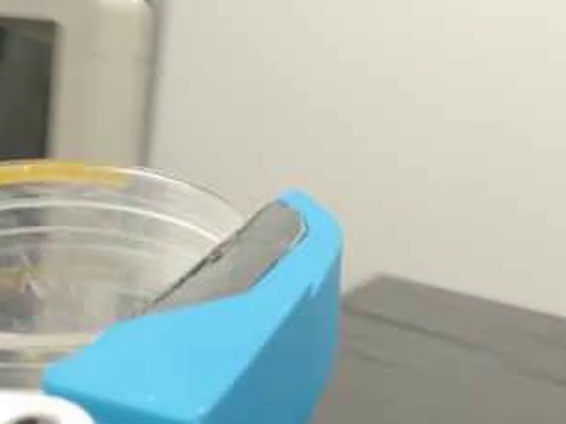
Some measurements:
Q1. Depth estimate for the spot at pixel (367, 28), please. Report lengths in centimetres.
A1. Maybe 114.8 cm.

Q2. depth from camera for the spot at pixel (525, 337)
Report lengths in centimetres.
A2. It's roughly 70.8 cm from the lens.

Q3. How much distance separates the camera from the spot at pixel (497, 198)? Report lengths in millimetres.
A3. I'd estimate 1085 mm.

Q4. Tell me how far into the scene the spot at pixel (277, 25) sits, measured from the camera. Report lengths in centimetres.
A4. 121.2 cm from the camera.

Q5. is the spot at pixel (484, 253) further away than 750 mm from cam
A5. yes

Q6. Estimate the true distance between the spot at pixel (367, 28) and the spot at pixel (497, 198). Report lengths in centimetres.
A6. I'd say 29.3 cm.

